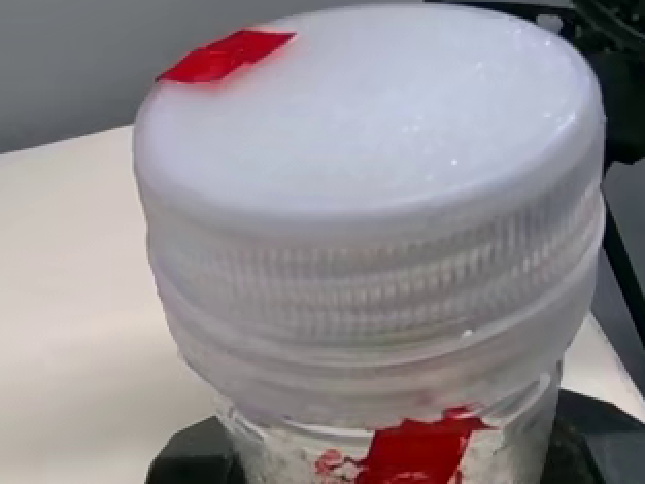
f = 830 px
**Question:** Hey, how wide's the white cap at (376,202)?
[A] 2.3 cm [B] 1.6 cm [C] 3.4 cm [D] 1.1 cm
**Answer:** [C] 3.4 cm

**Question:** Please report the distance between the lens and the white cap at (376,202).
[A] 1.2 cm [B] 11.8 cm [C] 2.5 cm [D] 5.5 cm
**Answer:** [D] 5.5 cm

